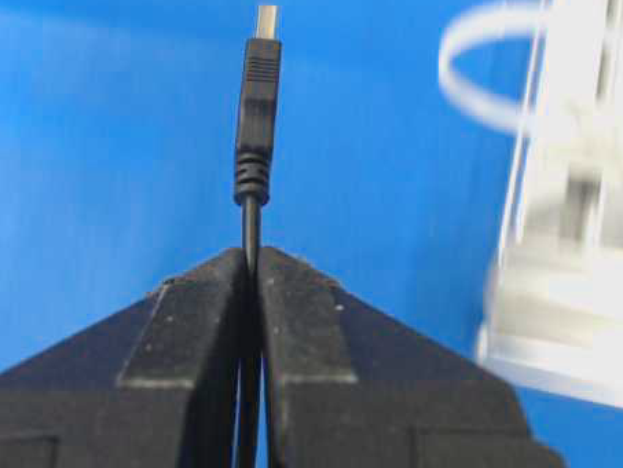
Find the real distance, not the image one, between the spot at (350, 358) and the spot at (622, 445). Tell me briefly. The estimated distance from the spot at (622, 445) to the spot at (350, 358) is 15.9 centimetres.
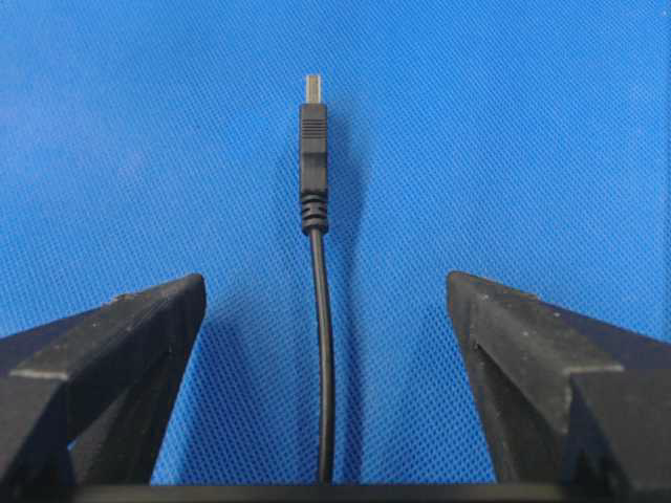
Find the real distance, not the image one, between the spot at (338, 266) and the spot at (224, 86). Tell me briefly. The estimated distance from the spot at (224, 86) to the spot at (338, 266) is 6.7 centimetres.
